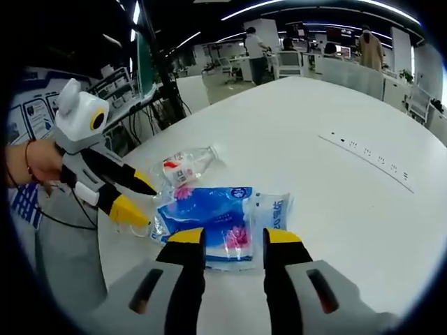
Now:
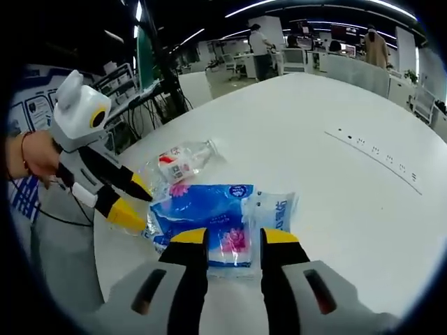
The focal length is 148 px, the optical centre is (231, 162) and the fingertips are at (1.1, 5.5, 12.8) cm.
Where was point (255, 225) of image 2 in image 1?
[255, 223]
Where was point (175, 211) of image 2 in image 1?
[181, 213]
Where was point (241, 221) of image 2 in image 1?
[243, 219]
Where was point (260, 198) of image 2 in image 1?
[258, 199]
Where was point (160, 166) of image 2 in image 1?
[165, 171]
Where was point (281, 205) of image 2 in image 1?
[278, 205]
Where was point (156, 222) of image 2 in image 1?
[163, 223]
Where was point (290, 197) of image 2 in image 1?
[286, 197]
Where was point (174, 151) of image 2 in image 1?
[177, 156]
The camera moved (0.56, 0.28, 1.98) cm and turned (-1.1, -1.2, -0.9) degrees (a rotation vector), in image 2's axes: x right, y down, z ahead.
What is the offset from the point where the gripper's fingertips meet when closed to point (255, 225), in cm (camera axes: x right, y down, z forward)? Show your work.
Same point in image 1: (255, 223)
Lens distortion: small
With the camera's turn undone = (255, 223) rotated by (1.1, 1.2, 0.9) degrees = (257, 220)
Parallax in y = 220 - 225 = -5 px, too small to triangulate
Depth ≈ 16.3 cm
Right of the camera ≈ 2.9 cm
Down from the camera ≈ 7.4 cm
Offset = (right, down, depth) - fingertips = (2.9, 7.4, 16.3) - (1.1, 5.5, 12.8) = (1.8, 1.9, 3.5) cm
Between the fingers? no
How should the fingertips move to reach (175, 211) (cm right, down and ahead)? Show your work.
Same point in image 1: (181, 213)
Lens distortion: small
With the camera's turn undone = (181, 213) rotated by (1.1, 1.2, 0.9) degrees = (184, 209)
Parallax in x = 184 - 175 = 9 px, too small to triangulate
Depth ≈ 17.7 cm
Right of the camera ≈ -7.4 cm
Down from the camera ≈ 6.5 cm
Offset = (right, down, depth) - fingertips = (-7.4, 6.5, 17.7) - (1.1, 5.5, 12.8) = (-8.5, 1.0, 4.9) cm
Between the fingers? no
